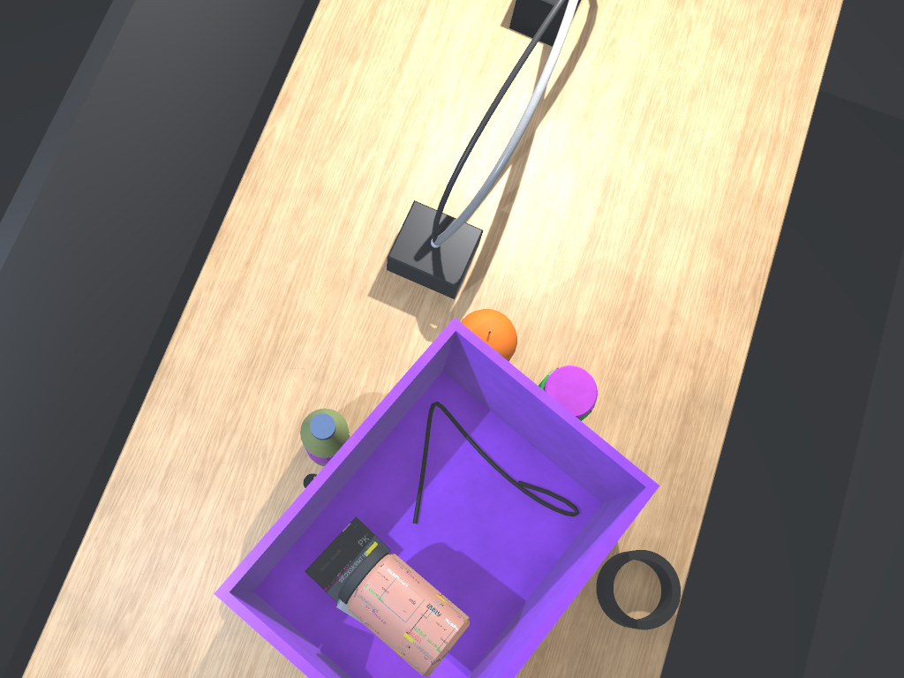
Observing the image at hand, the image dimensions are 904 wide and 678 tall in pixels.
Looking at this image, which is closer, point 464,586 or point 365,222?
point 464,586

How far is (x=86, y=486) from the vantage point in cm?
132.8

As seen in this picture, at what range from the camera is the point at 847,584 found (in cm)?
210.8

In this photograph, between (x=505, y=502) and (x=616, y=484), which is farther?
(x=505, y=502)

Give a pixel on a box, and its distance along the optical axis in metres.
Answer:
[343, 557], 1.226 metres

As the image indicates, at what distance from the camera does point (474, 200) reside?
1211 millimetres

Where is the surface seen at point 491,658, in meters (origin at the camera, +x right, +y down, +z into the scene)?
(0.047, 0.385, 1.173)

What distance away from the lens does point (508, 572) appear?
126.6 cm

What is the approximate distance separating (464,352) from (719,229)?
1.578 ft

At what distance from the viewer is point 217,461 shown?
50.19 inches

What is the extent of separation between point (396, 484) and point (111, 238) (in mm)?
473

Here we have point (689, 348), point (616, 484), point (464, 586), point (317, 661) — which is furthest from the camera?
point (689, 348)

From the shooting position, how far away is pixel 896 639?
2.087 meters

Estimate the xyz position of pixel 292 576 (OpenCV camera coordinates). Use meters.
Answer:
(-0.204, 0.303, 1.244)

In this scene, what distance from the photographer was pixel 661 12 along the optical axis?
1495 mm

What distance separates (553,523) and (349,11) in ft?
2.648

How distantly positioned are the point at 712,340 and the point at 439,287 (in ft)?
1.294

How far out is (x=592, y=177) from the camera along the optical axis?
141.8 centimetres
